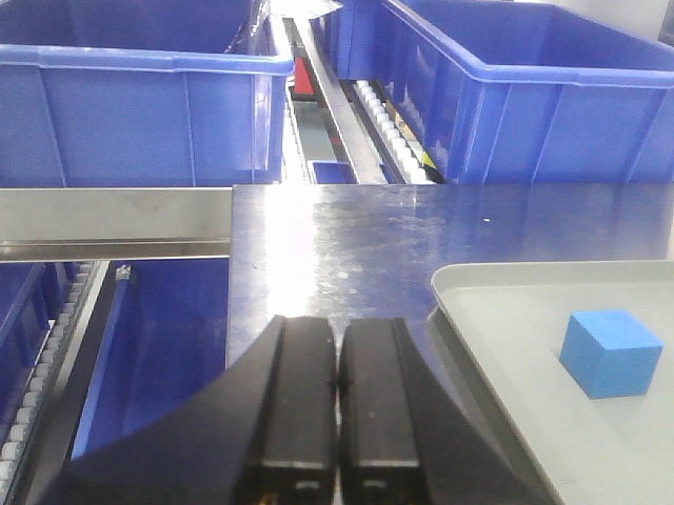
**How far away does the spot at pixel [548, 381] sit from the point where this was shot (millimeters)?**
Maybe 313 mm.

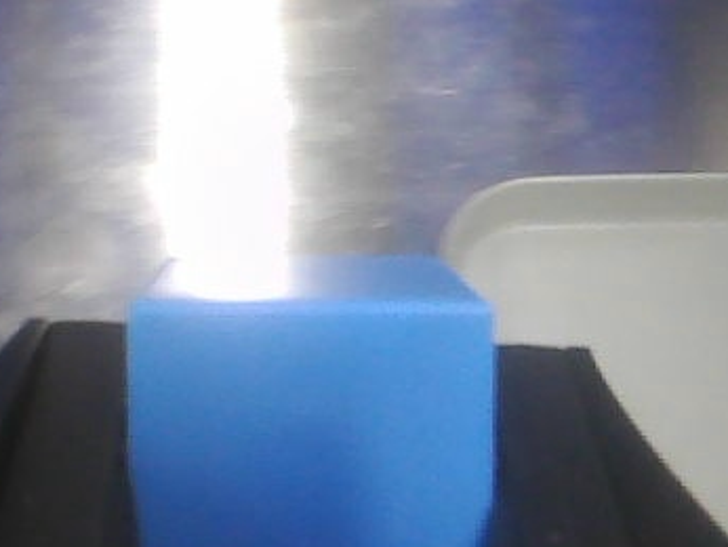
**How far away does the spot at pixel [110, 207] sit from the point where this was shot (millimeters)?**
Maybe 317 mm.

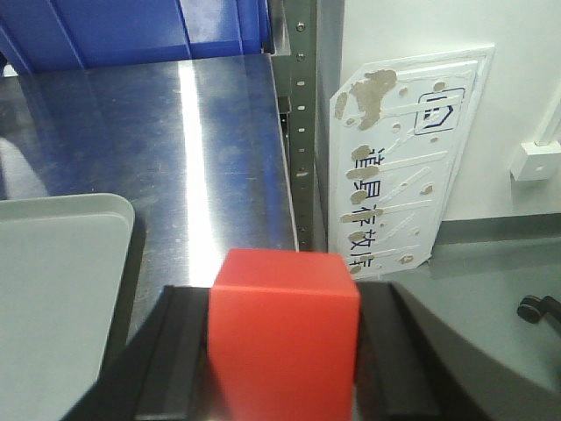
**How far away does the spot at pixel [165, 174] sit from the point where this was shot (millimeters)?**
Maybe 407 mm.

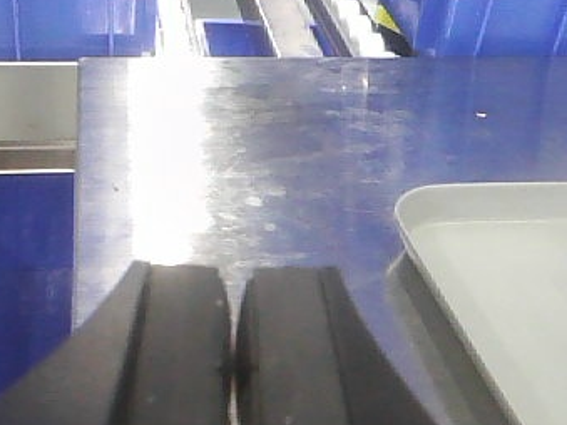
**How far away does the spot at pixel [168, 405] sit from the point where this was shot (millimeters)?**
Maybe 89 mm.

